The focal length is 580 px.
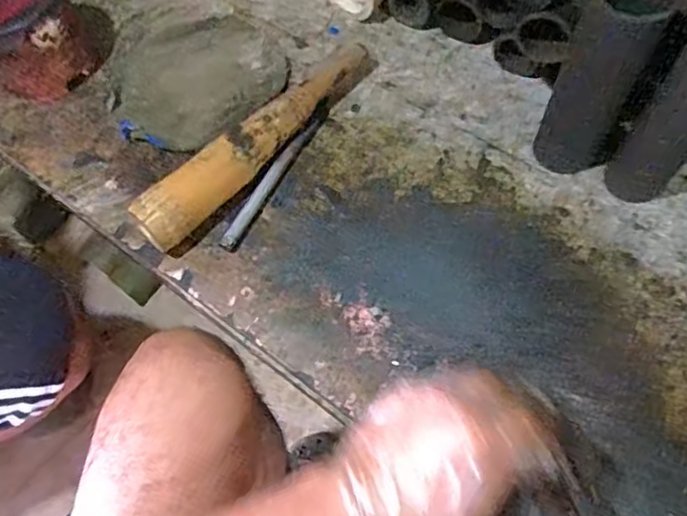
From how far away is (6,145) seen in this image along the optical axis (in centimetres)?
58.9

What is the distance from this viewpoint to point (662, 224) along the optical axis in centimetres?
51.5

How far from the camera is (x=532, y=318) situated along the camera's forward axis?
0.48 metres

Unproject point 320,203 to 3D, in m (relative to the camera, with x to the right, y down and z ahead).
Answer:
(-0.021, -0.051, 0.537)

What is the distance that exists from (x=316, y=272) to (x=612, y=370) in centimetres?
25.3

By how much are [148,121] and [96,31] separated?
0.13 meters

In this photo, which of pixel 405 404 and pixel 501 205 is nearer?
pixel 405 404

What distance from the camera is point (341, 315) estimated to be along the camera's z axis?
1.608ft

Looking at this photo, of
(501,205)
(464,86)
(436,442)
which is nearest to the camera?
(436,442)

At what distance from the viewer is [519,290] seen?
49.3 centimetres

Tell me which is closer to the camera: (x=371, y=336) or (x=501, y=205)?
(x=371, y=336)

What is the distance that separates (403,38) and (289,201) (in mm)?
238

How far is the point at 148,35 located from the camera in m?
0.63

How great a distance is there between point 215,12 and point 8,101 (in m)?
0.24

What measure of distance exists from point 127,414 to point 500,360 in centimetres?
28.6

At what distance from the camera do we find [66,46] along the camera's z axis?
58.3 centimetres

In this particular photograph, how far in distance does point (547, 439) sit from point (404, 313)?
0.17 m

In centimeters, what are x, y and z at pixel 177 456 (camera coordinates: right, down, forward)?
(-11.6, 13.8, 40.2)

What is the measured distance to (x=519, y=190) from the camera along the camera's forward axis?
0.54 meters

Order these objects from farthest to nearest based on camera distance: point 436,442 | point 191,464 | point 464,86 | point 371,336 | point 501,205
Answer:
point 464,86, point 501,205, point 371,336, point 191,464, point 436,442

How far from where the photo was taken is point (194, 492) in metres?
0.41

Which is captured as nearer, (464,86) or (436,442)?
(436,442)

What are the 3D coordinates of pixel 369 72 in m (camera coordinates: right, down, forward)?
(0.027, -0.195, 0.605)
